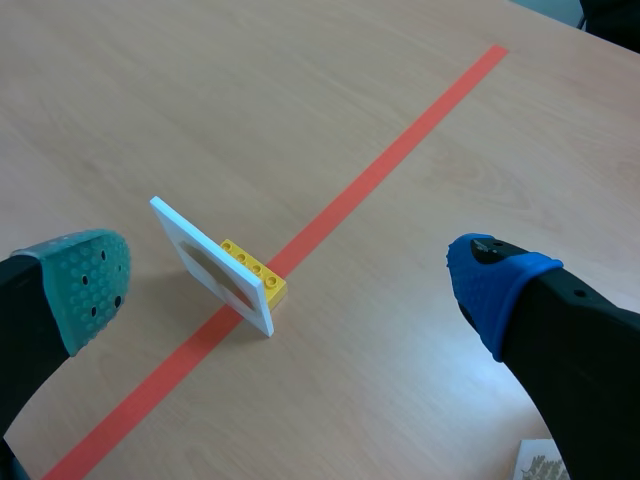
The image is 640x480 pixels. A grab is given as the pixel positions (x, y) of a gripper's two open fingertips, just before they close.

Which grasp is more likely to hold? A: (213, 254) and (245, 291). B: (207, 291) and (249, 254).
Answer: B

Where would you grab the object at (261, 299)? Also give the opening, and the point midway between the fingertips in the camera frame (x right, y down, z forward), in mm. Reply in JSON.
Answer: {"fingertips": [[188, 287], [234, 233]], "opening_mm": 47, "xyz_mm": [-75, 14, 258]}

